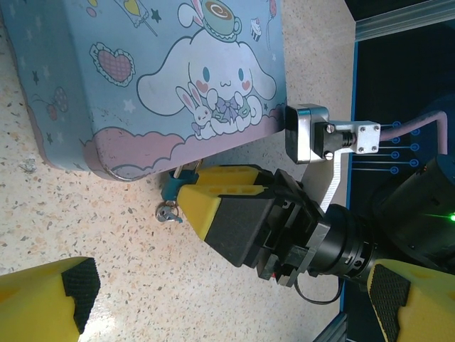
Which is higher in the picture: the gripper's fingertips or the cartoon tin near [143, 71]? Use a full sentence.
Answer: The cartoon tin near [143, 71] is higher in the picture.
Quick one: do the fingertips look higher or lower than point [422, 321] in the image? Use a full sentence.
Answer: The fingertips are higher in the image.
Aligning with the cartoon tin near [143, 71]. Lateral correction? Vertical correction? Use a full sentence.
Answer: For the TCP to aim directly at the cartoon tin near [143, 71], the required in-plane correction is 4.1 cm to the left and 5.6 cm up.
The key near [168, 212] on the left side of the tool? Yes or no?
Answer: yes
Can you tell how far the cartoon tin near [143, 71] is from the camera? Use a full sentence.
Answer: The image puts the cartoon tin near [143, 71] at a depth of 12.7 cm.
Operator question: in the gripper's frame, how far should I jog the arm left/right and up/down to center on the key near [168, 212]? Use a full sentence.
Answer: The gripper should go 5.2 cm to the left and 6.3 cm down.
